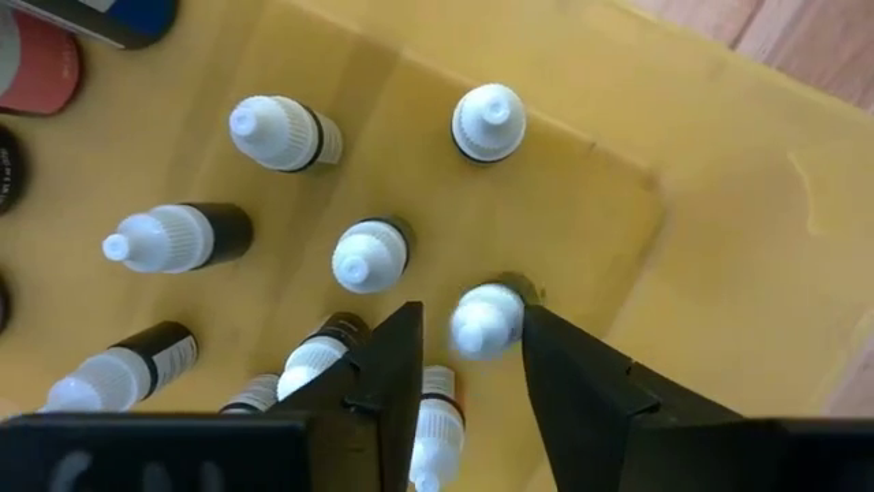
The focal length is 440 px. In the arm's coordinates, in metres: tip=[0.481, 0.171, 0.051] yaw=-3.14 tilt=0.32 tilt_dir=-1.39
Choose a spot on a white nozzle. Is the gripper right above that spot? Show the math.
White nozzle: at (489, 312)
Going straight down, the gripper lands at: (481, 326)
Offset right in the picture ≈ 0.002 m
Offset up in the picture ≈ 0.005 m
Picture right, in the arm's axes = (cos(yaw), sin(yaw)) = (cos(-3.14), sin(-3.14)) = (-1.000, -0.002)
Picture up, in the arm's axes = (-sin(yaw), cos(yaw)) = (0.002, -1.000)
Move = offset right × picture right + offset up × picture up = 0.002 × (-1.000, -0.002) + 0.005 × (0.002, -1.000) = (-0.002, -0.005) m
New position = tip + move = (0.481, 0.171) + (-0.002, -0.005) = (0.479, 0.166) m
Length of the move = √((-0.002)² + (-0.005)²) = 0.005 m
Lined up (within 0.02 m)? 0.005 < 0.02, so yes
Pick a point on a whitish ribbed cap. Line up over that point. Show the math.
Whitish ribbed cap: at (369, 261)
Going straight down, the gripper lands at: (481, 326)
Offset right in the picture ≈ -0.025 m
Offset up in the picture ≈ 0.016 m
Picture right, in the arm's axes = (cos(yaw), sin(yaw)) = (cos(-3.14), sin(-3.14)) = (-1.000, -0.002)
Picture up, in the arm's axes = (-sin(yaw), cos(yaw)) = (0.002, -1.000)
Move = offset right × picture right + offset up × picture up = -0.025 × (-1.000, -0.002) + 0.016 × (0.002, -1.000) = (0.025, -0.016) m
New position = tip + move = (0.481, 0.171) + (0.025, -0.016) = (0.506, 0.155) m
Length of the move = √(0.025² + (-0.016)²) = 0.030 m
Lined up before moving (within 0.02 m)? 0.030 ≥ 0.02, so no
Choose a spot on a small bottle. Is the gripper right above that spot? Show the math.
Small bottle: at (180, 238)
Going straight down, the gripper lands at: (481, 326)
Offset right in the picture ≈ -0.073 m
Offset up in the picture ≈ 0.022 m
Picture right, in the arm's axes = (cos(yaw), sin(yaw)) = (cos(-3.14), sin(-3.14)) = (-1.000, -0.002)
Picture up, in the arm's axes = (-sin(yaw), cos(yaw)) = (0.002, -1.000)
Move = offset right × picture right + offset up × picture up = -0.073 × (-1.000, -0.002) + 0.022 × (0.002, -1.000) = (0.073, -0.022) m
New position = tip + move = (0.481, 0.171) + (0.073, -0.022) = (0.554, 0.149) m
Length of the move = √(0.073² + (-0.022)²) = 0.076 m
Lined up (within 0.02 m)? 0.076 ≥ 0.02, so no
